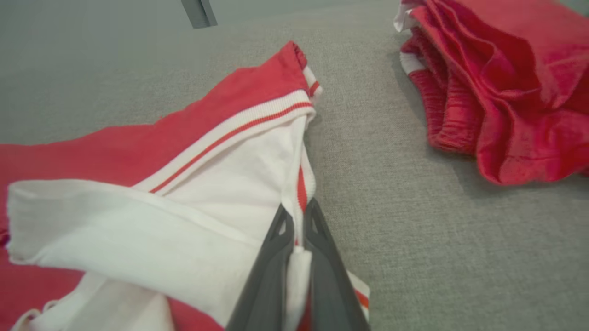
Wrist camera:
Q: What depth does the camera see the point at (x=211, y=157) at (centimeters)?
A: I'd estimate 11.6cm.
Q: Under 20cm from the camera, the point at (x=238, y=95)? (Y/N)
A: Y
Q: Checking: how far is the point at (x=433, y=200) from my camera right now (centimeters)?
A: Maybe 11.6cm.
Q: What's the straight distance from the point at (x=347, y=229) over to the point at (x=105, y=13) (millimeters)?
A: Roughly 780mm in a straight line.
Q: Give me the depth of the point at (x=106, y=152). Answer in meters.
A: It's roughly 0.142m from the lens.
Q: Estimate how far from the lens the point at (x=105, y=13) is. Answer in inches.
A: Approximately 21.1in.
